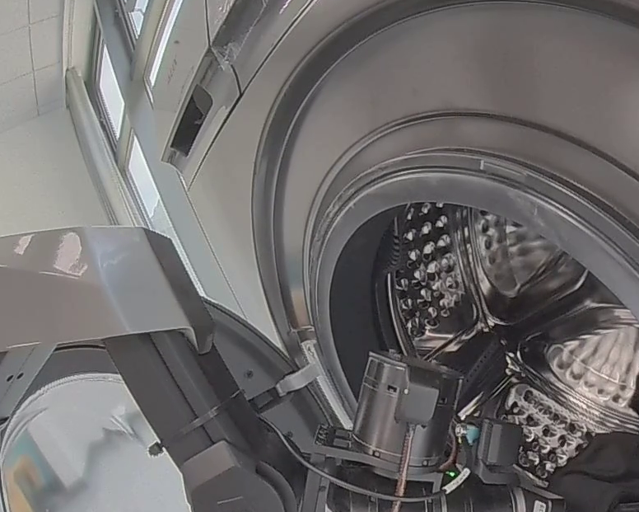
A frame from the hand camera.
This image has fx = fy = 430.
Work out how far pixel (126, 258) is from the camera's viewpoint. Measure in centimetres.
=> About 24 centimetres
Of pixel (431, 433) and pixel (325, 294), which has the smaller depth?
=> Pixel (431, 433)
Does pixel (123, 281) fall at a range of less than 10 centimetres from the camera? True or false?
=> False
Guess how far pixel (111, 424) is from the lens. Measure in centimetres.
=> About 40 centimetres
